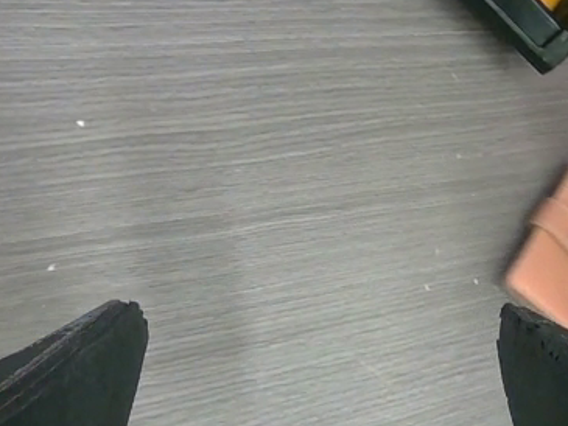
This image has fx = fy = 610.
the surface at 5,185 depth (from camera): 0.298m
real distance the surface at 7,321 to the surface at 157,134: 0.115m
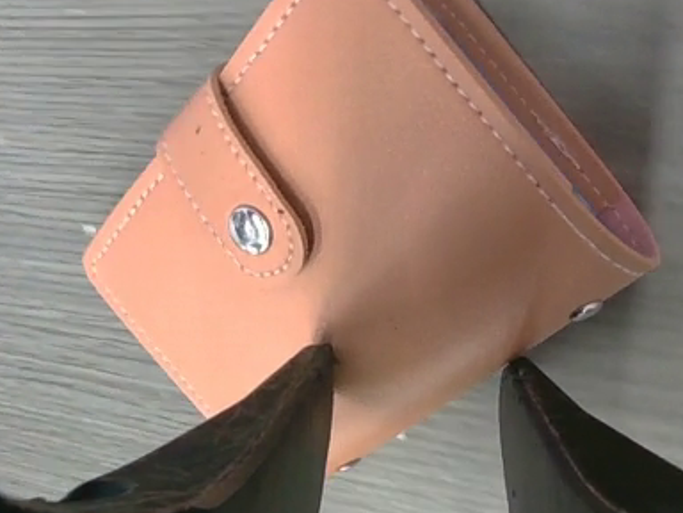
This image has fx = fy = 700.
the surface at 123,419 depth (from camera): 0.212m
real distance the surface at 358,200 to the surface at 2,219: 0.122m
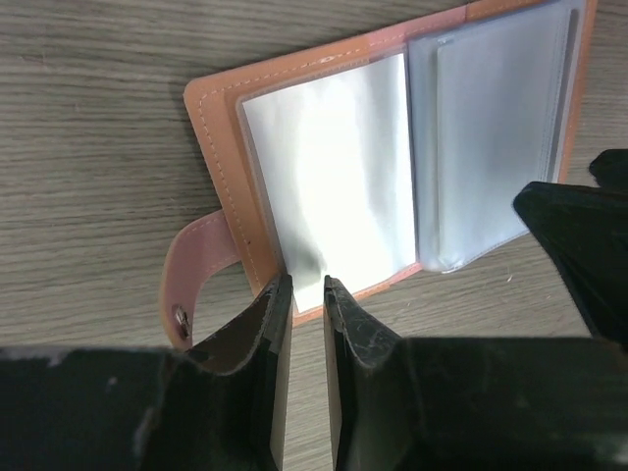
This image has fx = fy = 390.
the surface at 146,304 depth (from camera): 0.137m
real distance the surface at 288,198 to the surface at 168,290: 0.050m
